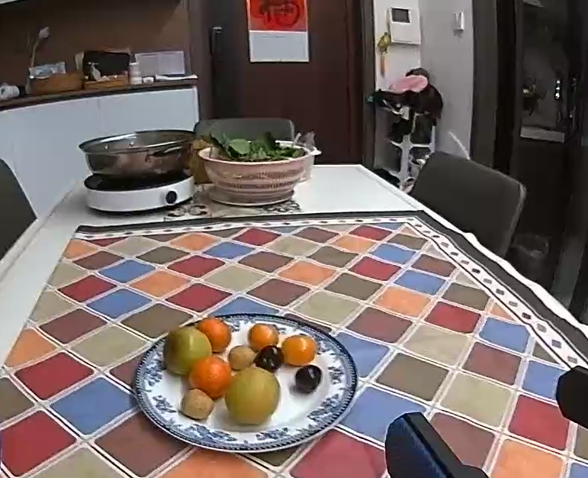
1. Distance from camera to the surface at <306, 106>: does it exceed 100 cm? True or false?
true
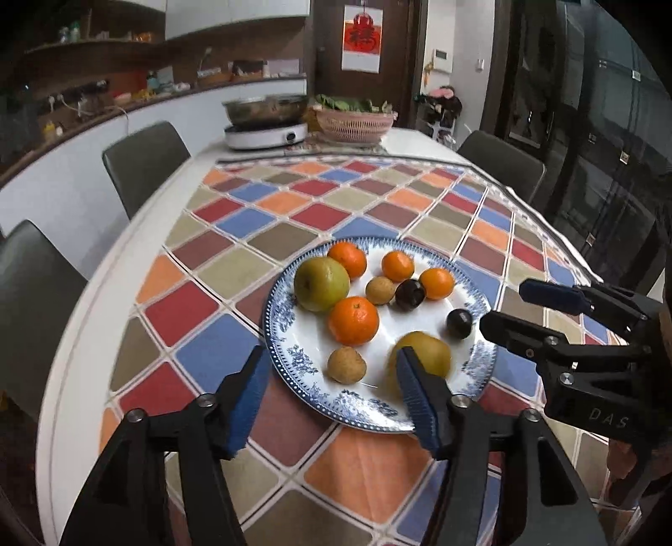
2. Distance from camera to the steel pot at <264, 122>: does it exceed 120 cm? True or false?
false
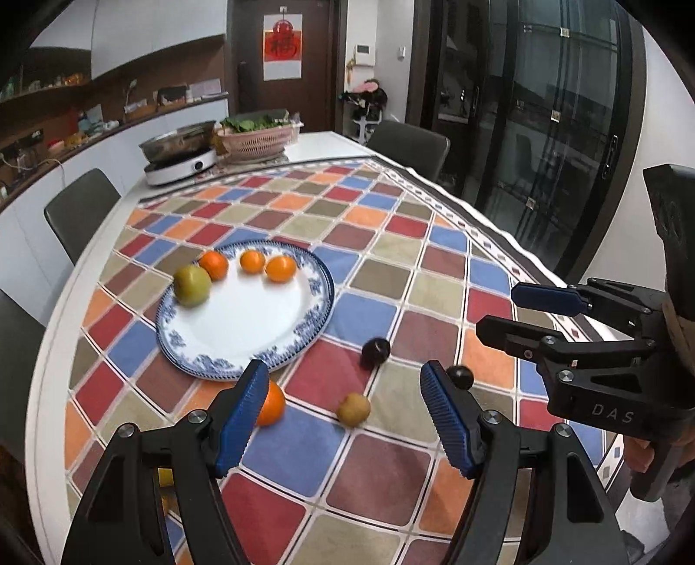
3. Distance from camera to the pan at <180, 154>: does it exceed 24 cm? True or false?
true
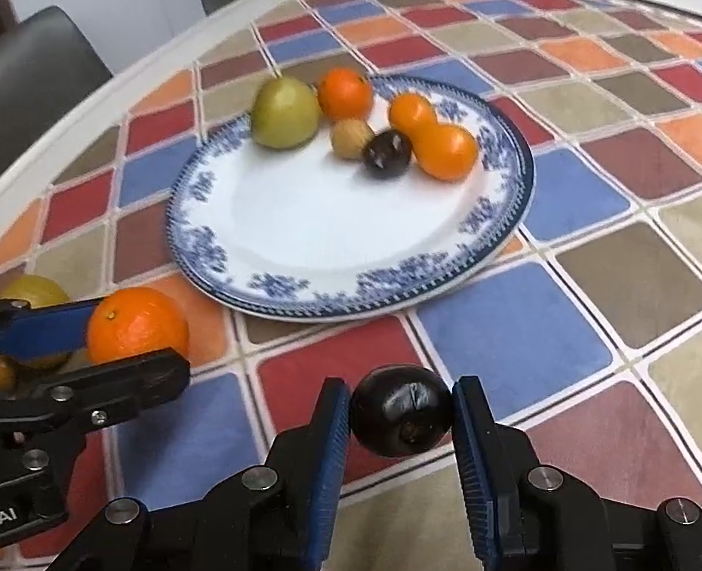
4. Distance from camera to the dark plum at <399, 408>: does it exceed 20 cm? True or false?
false
